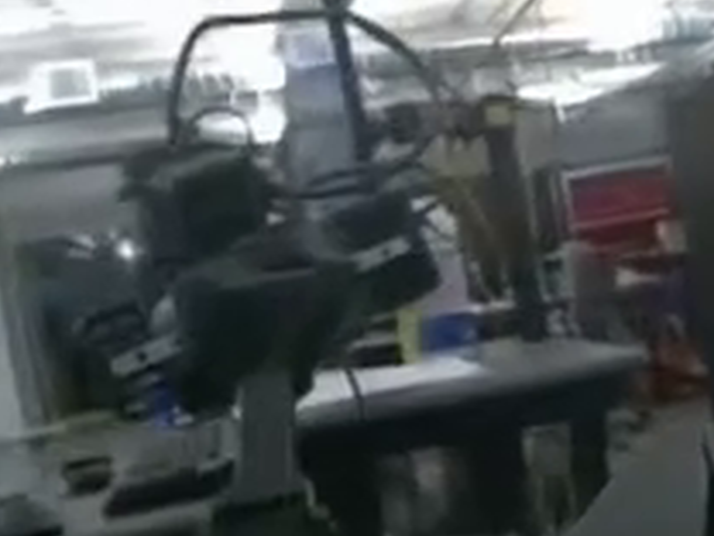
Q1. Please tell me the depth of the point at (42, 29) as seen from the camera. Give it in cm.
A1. The point at (42, 29) has a depth from the camera of 526.4cm.

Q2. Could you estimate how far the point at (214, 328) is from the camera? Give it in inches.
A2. In this image, the depth of the point at (214, 328) is roughly 22.2in.

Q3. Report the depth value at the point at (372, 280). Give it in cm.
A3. From where the picture was taken, the point at (372, 280) is about 61.0cm away.

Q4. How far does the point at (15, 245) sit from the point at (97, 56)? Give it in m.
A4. The point at (97, 56) and the point at (15, 245) are 0.913m apart.

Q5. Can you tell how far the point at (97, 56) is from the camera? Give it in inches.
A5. The point at (97, 56) sits 207.3in from the camera.

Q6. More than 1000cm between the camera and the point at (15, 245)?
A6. No

